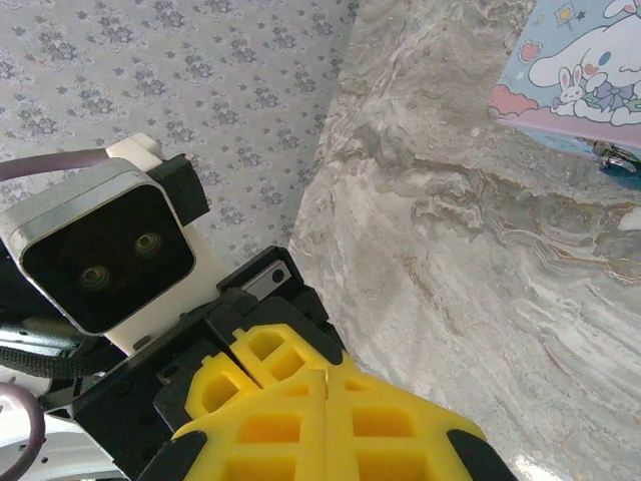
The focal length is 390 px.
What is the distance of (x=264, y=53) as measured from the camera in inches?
28.02

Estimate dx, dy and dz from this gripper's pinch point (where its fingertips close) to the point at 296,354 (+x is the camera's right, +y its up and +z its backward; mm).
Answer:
(-9, -1, -33)

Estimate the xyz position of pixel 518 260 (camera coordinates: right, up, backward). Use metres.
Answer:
(0.166, -0.017, -0.329)

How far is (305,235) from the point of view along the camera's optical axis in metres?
0.67

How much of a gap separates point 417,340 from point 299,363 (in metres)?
0.30

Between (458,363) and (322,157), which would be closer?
(458,363)

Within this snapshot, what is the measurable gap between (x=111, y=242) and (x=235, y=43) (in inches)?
26.77

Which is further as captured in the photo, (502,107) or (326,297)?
(326,297)

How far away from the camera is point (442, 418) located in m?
0.07

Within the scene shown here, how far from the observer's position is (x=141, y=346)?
14.1 centimetres

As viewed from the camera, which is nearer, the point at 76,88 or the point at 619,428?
the point at 619,428

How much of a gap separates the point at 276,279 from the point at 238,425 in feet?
0.37

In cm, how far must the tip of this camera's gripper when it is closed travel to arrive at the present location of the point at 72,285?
7.4

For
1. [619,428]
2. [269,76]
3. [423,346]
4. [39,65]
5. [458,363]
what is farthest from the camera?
[269,76]

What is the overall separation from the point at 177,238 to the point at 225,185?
24.27 inches

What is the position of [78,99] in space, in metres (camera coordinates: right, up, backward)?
(-0.376, 0.216, -0.596)

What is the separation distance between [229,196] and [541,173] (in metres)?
0.54

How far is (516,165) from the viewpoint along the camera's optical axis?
13.85 inches

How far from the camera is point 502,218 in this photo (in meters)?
0.35

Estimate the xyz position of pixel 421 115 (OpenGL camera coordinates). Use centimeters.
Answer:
(12.2, 15.3, -48.2)

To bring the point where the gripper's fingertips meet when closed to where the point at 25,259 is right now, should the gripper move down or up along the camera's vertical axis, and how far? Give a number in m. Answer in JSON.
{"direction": "up", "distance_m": 0.031}

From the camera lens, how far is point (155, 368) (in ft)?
0.43

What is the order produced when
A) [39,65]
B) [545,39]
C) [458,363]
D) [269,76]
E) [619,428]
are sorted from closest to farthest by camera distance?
[619,428] → [545,39] → [458,363] → [39,65] → [269,76]

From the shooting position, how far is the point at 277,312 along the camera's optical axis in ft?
0.45

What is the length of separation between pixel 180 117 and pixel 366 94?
0.32 metres

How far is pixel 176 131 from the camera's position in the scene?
66.8cm

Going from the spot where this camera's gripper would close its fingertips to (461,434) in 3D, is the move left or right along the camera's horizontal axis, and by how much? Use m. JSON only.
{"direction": "right", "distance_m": 0.021}
